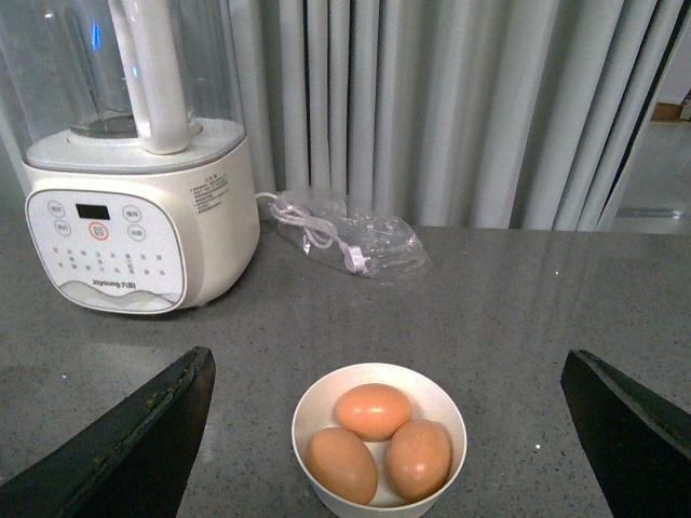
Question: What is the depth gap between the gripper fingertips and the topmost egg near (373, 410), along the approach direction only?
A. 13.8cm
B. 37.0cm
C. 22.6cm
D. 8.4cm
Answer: A.

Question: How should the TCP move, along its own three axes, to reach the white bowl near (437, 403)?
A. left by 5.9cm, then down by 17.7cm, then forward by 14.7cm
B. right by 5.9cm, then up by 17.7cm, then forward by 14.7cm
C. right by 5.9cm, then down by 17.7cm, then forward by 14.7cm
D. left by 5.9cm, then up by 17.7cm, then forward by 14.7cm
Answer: C.

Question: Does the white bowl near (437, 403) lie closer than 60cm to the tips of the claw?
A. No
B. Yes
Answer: B.

